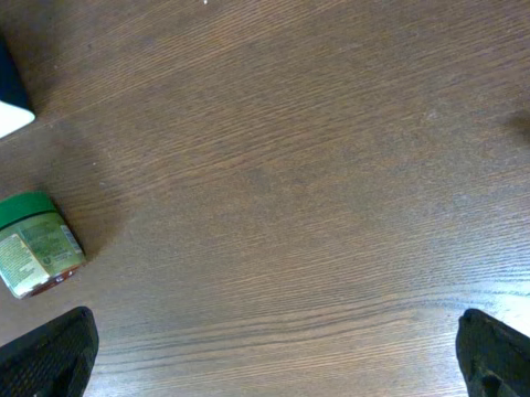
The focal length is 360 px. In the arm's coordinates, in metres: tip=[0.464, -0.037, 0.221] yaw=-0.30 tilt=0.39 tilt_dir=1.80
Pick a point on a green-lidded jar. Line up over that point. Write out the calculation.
Green-lidded jar: at (34, 251)
Going straight down, the gripper lands at: (326, 213)
Error right in the picture ≈ -0.253 m
Error up in the picture ≈ -0.036 m
Picture right, in the arm's axes = (cos(yaw), sin(yaw)) = (cos(-0.30), sin(-0.30)) = (0.955, -0.296)
Picture up, in the arm's axes = (-sin(yaw), cos(yaw)) = (0.296, 0.955)
Move = error right × picture right + error up × picture up = -0.253 × (0.955, -0.296) + (-0.036) × (0.296, 0.955) = (-0.252, 0.041) m
New position = tip + move = (0.464, -0.037) + (-0.252, 0.041) = (0.212, 0.004) m
Distance to move = √((-0.252)² + 0.041²) = 0.255 m
Lined up before moving (within 0.02 m)? 0.255 ≥ 0.02, so no
